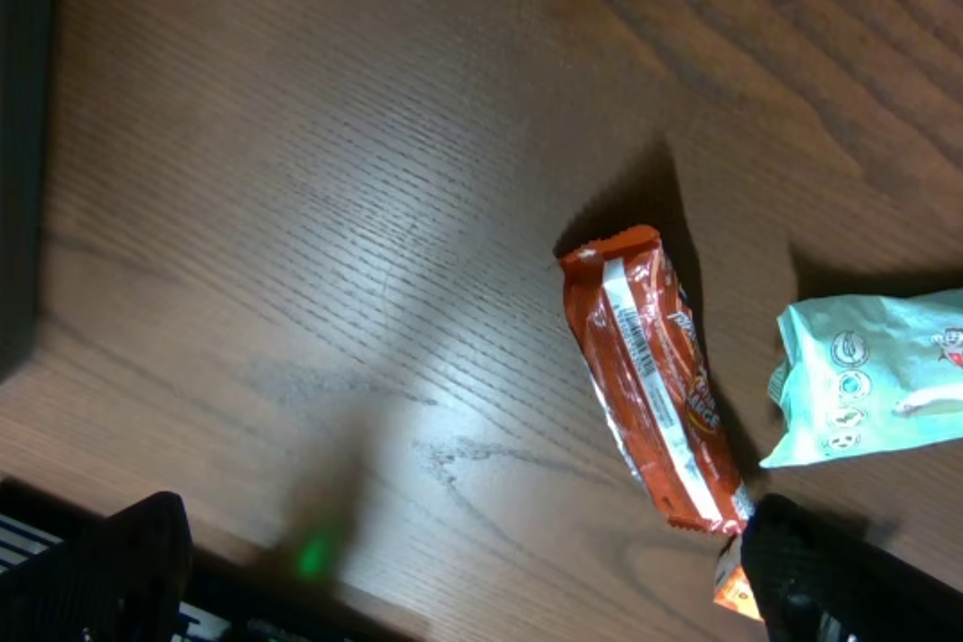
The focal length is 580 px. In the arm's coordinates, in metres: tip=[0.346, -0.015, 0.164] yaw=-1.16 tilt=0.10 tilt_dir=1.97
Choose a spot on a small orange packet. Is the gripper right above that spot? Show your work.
Small orange packet: at (628, 311)
Going straight down, the gripper lands at: (504, 220)
Error right in the image ≈ 0.052 m
Error up in the image ≈ -0.026 m
Image right, in the arm's axes = (cos(yaw), sin(yaw)) = (cos(-1.16), sin(-1.16)) = (0.399, -0.917)
Image up, in the arm's axes = (-sin(yaw), cos(yaw)) = (0.917, 0.399)
Move = error right × image right + error up × image up = 0.052 × (0.399, -0.917) + (-0.026) × (0.917, 0.399) = (-0.003, -0.058) m
New position = tip + move = (0.346, -0.015) + (-0.003, -0.058) = (0.343, -0.073) m
Length of the move = √((-0.003)² + (-0.058)²) = 0.058 m
Lined up (within 0.02 m)? 0.058 ≥ 0.02, so no
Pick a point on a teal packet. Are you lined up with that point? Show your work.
Teal packet: at (902, 375)
Going straight down, the gripper lands at: (504, 220)
Error right in the image ≈ 0.152 m
Error up in the image ≈ -0.038 m
Image right, in the arm's axes = (cos(yaw), sin(yaw)) = (cos(-1.16), sin(-1.16)) = (0.399, -0.917)
Image up, in the arm's axes = (-sin(yaw), cos(yaw)) = (0.917, 0.399)
Move = error right × image right + error up × image up = 0.152 × (0.399, -0.917) + (-0.038) × (0.917, 0.399) = (0.026, -0.155) m
New position = tip + move = (0.346, -0.015) + (0.026, -0.155) = (0.372, -0.170) m
Length of the move = √(0.026² + (-0.155)²) = 0.157 m
Lined up (within 0.02 m)? 0.157 ≥ 0.02, so no
